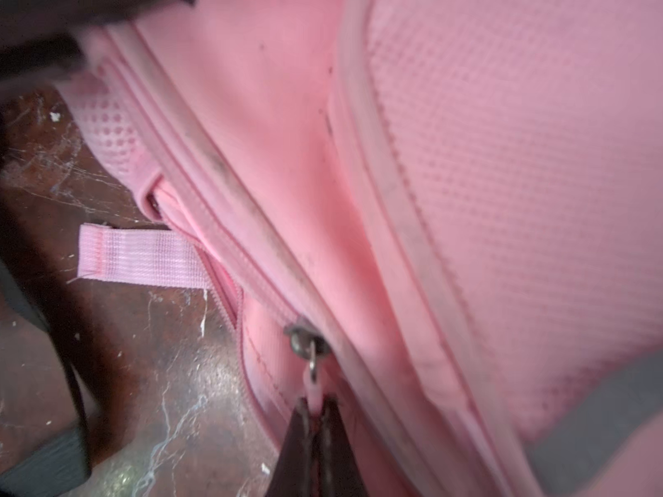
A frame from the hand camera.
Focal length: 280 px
Q1. Let me know the depth of point x=46, y=464. In centimeters, please. Round it.
A1. 13 centimetres.

Q2. Let me know the depth of point x=66, y=434. In centimeters, please. Round it.
A2. 12 centimetres.

Q3. Let me know the depth of point x=127, y=158. In centimeters, please. Round it.
A3. 8 centimetres.

